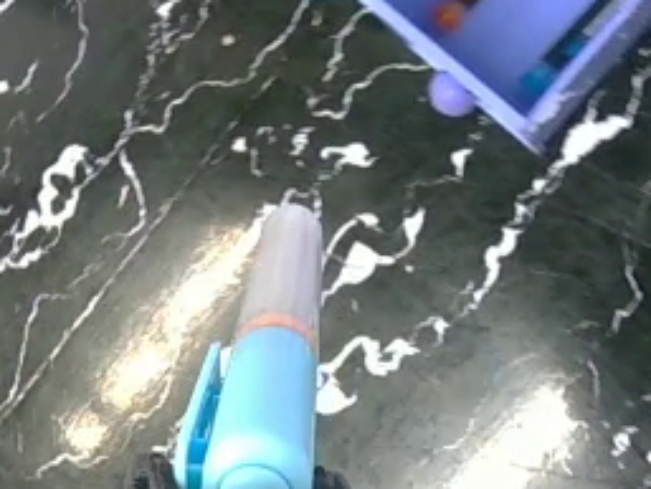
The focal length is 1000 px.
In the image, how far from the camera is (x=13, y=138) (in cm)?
50.6

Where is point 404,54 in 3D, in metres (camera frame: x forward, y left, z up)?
(0.445, -0.033, 0.081)

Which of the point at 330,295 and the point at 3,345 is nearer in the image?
the point at 330,295

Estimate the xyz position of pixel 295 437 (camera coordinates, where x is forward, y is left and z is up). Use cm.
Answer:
(12.7, 0.4, -2.5)

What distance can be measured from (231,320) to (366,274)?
0.068 metres

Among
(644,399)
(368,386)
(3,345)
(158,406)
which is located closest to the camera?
(644,399)

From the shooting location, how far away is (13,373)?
0.501 metres

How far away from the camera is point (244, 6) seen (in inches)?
18.48

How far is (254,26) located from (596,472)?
0.249m

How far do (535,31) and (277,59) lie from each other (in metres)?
0.115

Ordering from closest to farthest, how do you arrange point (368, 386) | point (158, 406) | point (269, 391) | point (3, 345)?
point (269, 391) < point (368, 386) < point (158, 406) < point (3, 345)

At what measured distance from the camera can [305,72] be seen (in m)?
0.458

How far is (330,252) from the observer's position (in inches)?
17.71

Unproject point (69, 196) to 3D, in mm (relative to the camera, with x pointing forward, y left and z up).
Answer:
(494, 128, 23)

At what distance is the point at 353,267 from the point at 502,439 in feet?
0.327

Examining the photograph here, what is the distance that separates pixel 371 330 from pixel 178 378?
9.9cm

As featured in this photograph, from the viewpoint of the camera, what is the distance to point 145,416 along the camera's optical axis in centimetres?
47.6

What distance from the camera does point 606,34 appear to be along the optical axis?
35.5 cm

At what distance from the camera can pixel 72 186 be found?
0.495m

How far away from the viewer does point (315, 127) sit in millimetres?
455

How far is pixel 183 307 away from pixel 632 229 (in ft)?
0.669

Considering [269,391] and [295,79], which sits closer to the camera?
[269,391]

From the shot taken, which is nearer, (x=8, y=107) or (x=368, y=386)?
(x=368, y=386)
